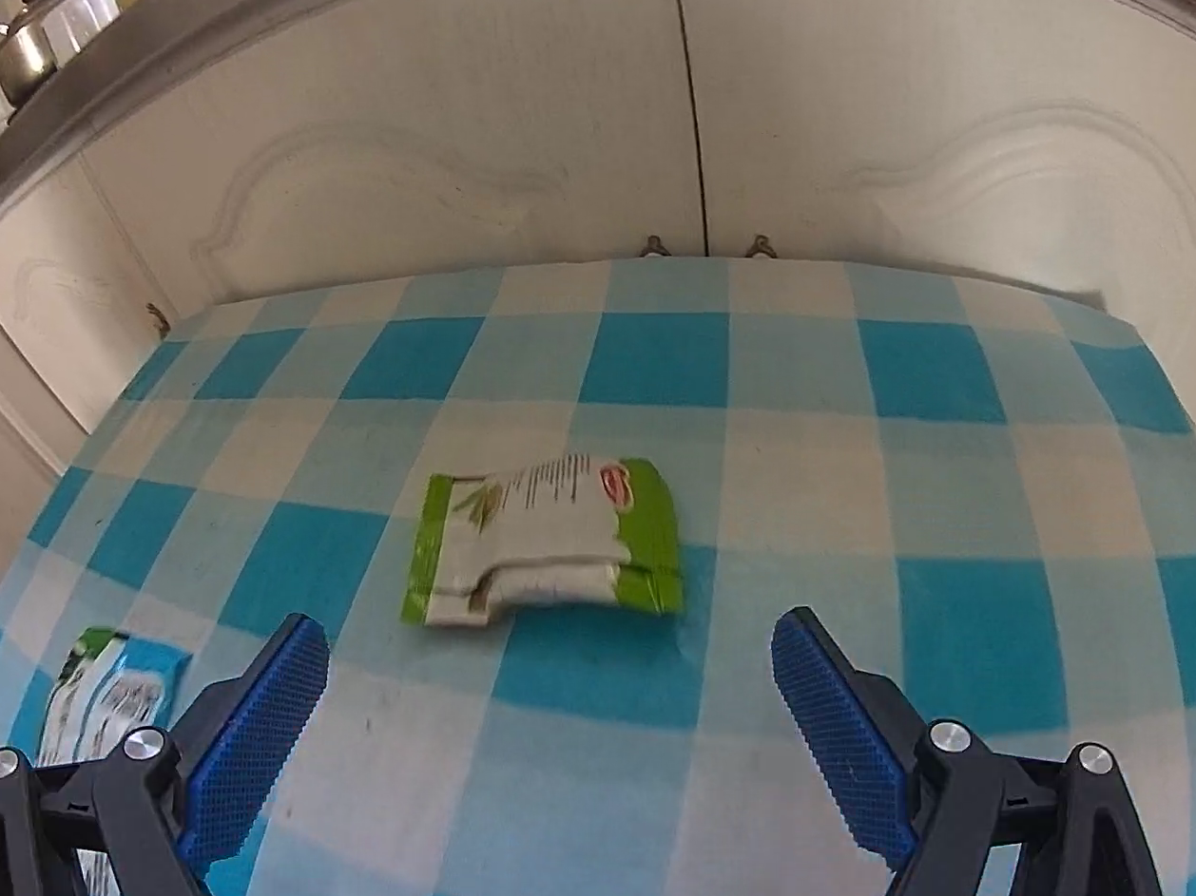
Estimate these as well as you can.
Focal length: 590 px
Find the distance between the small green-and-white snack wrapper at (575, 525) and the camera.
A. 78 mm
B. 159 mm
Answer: B.
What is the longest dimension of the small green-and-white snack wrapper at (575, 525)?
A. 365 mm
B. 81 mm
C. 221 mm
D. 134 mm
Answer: B.
